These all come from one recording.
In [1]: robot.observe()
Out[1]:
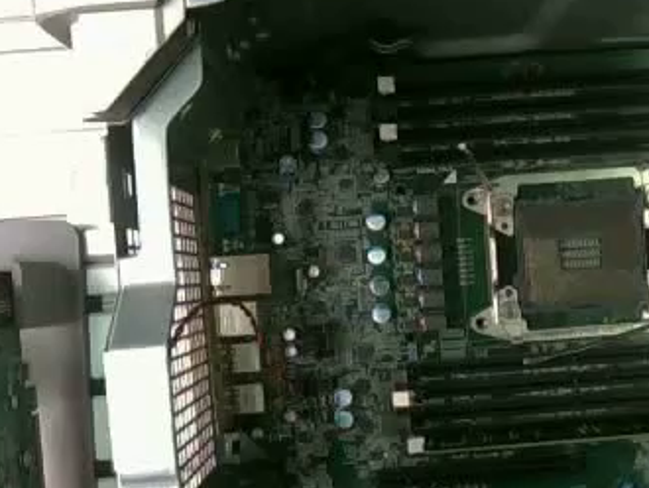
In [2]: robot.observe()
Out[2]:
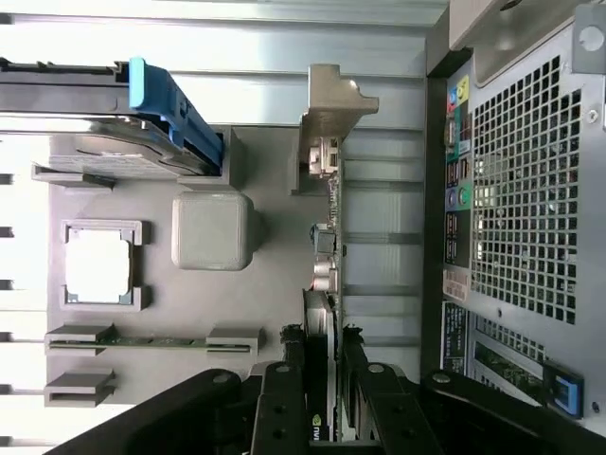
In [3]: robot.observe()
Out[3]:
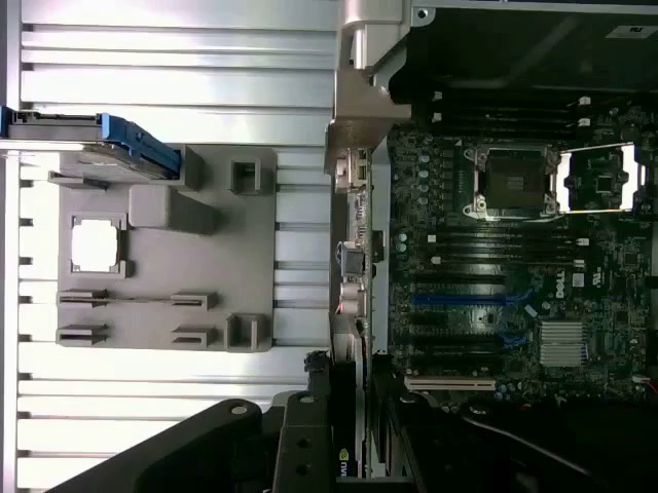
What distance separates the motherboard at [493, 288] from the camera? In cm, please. 39.7 cm
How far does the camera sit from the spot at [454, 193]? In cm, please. 39.6 cm
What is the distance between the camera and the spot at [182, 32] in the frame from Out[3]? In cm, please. 40.9 cm
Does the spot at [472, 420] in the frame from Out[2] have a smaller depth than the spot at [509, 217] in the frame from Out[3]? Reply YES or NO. YES
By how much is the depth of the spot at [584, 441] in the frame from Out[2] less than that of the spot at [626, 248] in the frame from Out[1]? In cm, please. 26.5 cm
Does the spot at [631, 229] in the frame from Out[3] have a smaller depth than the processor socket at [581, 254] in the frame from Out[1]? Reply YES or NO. NO
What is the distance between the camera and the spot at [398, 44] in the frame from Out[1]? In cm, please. 33.1 cm
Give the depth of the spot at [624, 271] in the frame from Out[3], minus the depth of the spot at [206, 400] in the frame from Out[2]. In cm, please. 30.8 cm
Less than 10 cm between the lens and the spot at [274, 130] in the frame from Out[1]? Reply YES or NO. NO
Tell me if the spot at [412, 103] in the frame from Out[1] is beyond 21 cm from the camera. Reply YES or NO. YES
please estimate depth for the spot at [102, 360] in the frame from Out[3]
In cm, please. 41.3 cm
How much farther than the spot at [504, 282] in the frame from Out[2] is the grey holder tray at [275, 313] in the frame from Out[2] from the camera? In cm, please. 8.3 cm
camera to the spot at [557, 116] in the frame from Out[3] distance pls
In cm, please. 39.4 cm
